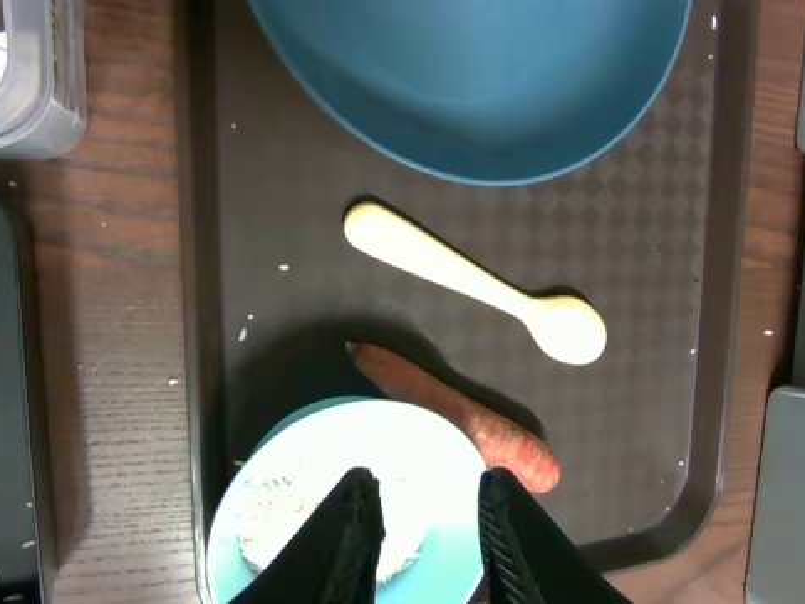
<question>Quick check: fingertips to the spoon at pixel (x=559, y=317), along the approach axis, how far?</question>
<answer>0.184 m</answer>
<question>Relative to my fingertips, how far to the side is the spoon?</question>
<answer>Right 0.072 m</answer>
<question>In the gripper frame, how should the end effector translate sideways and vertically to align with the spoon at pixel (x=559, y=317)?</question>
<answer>Right 0.072 m / down 0.061 m</answer>
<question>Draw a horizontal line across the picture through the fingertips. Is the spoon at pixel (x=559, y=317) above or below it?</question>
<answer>Above</answer>
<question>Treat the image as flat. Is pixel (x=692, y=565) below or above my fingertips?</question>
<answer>Below</answer>
